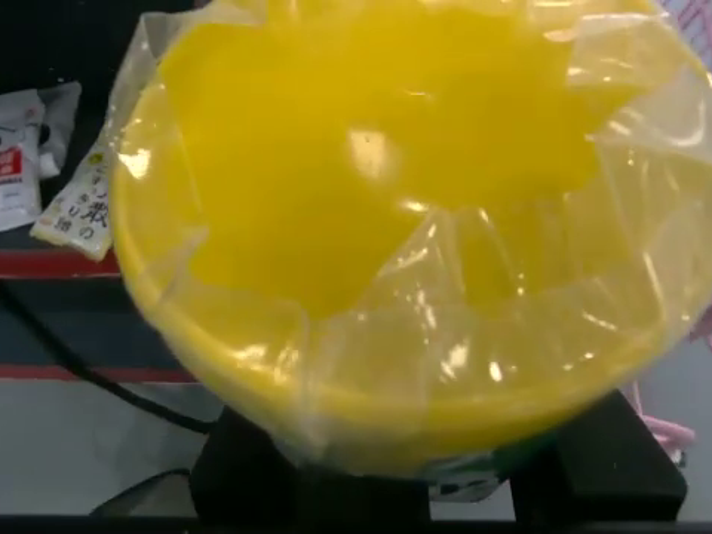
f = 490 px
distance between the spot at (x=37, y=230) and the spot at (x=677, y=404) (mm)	1190
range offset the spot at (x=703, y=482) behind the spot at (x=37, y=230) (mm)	277
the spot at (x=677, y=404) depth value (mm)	990
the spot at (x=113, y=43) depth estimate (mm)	708
